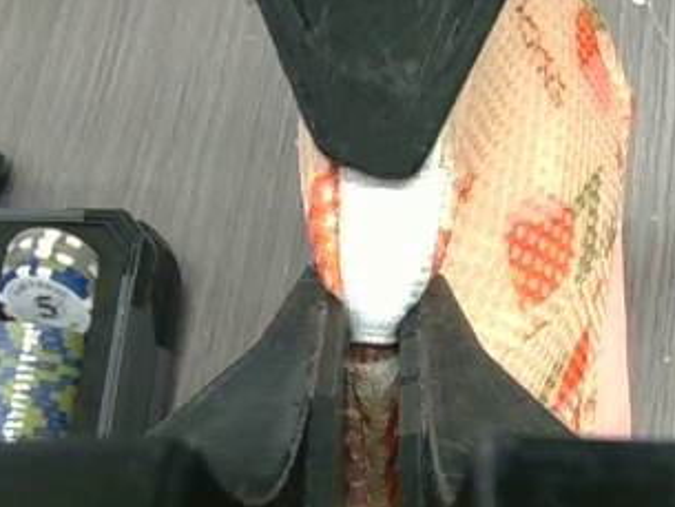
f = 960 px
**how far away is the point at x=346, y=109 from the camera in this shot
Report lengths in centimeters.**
around 11 centimeters

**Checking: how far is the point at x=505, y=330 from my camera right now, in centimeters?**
around 16 centimeters

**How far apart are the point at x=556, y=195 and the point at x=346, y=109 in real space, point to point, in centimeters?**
around 7 centimeters

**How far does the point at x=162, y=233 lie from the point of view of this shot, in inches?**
around 17 inches

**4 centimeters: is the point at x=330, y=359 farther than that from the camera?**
yep

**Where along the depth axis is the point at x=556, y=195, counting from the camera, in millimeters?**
around 169 millimeters

